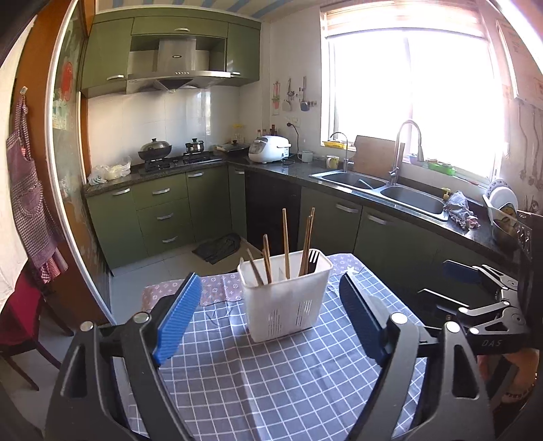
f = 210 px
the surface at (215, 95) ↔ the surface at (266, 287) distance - 7.7 feet.
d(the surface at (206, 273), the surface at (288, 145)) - 4.1 feet.
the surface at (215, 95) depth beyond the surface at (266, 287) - 5.5 feet.
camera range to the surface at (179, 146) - 6.3 feet.
